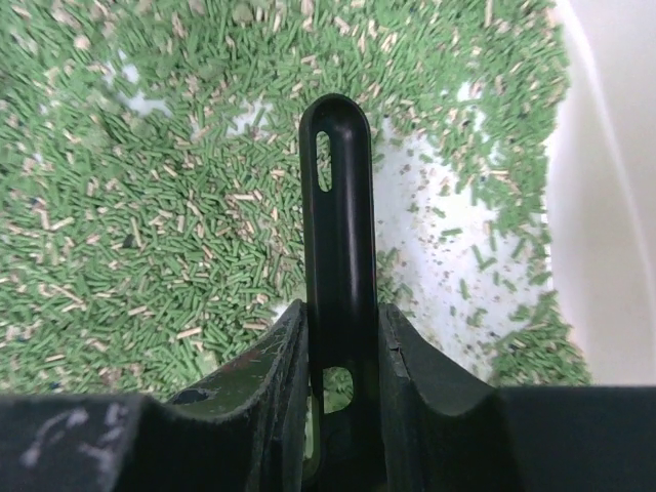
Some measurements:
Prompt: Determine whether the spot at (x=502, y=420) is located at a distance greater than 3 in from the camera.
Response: No

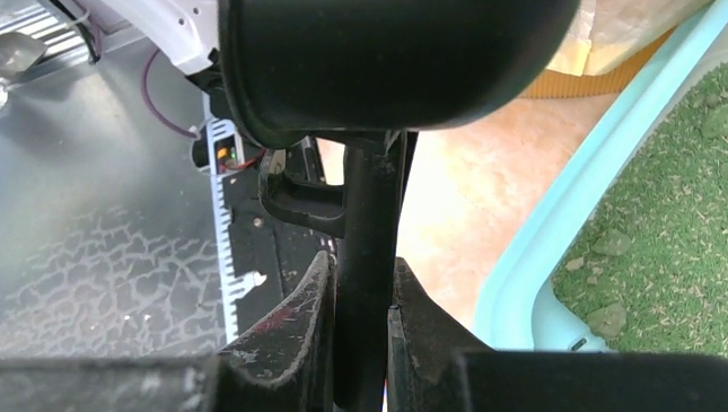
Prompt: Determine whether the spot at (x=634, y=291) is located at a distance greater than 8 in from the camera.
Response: Yes

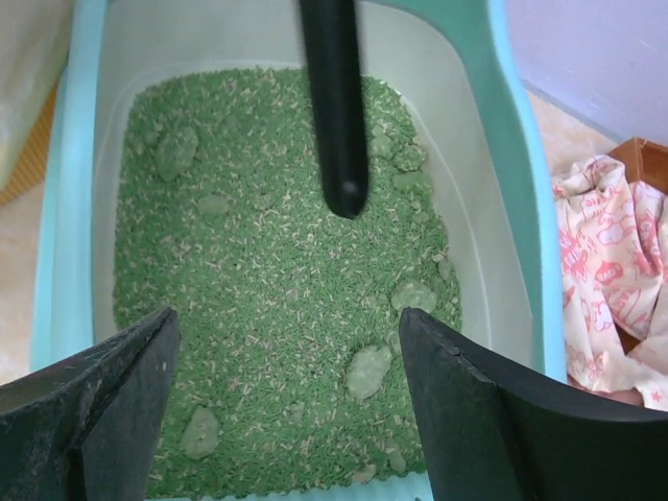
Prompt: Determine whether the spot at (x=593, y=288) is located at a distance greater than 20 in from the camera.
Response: No

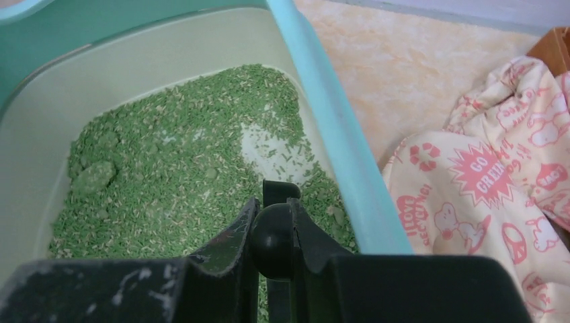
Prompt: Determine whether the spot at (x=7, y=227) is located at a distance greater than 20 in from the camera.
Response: No

